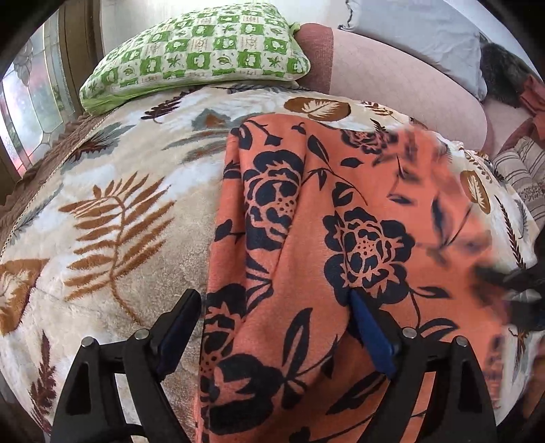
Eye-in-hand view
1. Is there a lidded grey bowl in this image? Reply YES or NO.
NO.
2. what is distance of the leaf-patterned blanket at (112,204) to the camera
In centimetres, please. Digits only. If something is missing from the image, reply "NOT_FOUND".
16.5
